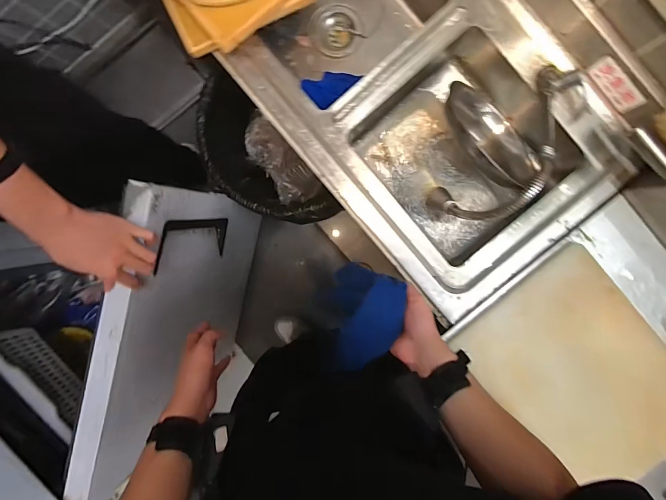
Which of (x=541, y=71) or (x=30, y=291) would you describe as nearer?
(x=541, y=71)

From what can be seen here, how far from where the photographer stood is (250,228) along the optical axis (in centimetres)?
130.5

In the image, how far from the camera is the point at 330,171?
67.7 centimetres

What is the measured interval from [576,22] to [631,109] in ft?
0.56

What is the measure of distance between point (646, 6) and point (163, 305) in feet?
3.07

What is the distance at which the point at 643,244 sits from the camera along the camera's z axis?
63.7 centimetres

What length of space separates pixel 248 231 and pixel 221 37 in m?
0.75

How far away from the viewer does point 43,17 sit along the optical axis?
3.817ft

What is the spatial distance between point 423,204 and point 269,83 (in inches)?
14.19

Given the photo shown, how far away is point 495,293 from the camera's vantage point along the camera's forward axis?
67.0 centimetres

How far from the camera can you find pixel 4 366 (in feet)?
2.59

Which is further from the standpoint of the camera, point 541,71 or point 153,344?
point 153,344

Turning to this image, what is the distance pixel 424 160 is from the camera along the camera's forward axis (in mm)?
730

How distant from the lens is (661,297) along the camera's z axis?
25.96 inches

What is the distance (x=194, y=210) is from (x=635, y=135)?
2.626 feet

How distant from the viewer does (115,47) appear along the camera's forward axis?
54.56 inches

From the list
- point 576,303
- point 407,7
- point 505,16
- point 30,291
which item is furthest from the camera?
point 30,291

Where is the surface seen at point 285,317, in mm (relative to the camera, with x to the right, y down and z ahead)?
(-177, 256, 1484)

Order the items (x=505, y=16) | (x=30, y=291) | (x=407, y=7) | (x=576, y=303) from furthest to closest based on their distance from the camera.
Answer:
(x=30, y=291), (x=407, y=7), (x=576, y=303), (x=505, y=16)

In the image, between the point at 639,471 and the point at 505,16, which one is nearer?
the point at 505,16

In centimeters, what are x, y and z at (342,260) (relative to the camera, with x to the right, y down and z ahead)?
(4.2, 3.6, 153.3)

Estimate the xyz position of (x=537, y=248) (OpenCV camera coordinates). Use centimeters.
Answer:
(37.2, -0.3, 66.2)

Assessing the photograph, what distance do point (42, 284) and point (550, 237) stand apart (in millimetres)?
1331
